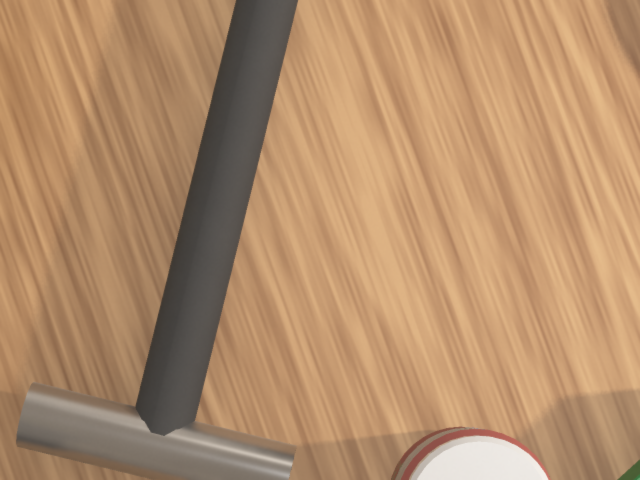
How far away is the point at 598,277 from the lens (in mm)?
854

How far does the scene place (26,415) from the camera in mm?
823

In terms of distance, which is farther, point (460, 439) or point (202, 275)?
point (202, 275)

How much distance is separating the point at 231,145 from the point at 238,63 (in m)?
0.03

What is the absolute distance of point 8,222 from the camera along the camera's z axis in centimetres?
85.6

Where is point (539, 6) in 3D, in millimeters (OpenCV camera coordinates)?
(92, -98, 863)

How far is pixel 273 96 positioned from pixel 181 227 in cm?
6.6

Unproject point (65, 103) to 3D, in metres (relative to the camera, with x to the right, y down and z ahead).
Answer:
(-0.106, -0.057, 0.860)

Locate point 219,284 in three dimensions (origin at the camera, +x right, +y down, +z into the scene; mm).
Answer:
(-41, 18, 833)

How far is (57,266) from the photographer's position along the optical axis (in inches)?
33.63

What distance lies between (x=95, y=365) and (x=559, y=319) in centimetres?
19.3

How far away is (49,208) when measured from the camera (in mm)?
856

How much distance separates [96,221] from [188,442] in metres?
0.10

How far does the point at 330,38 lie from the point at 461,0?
0.06m

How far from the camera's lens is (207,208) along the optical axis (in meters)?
0.83

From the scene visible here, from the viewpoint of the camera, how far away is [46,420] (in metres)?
0.82

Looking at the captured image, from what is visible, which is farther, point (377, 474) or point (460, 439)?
point (377, 474)

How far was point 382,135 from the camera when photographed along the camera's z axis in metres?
0.86

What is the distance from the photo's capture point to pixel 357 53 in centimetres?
86.1

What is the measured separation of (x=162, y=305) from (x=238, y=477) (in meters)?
0.08
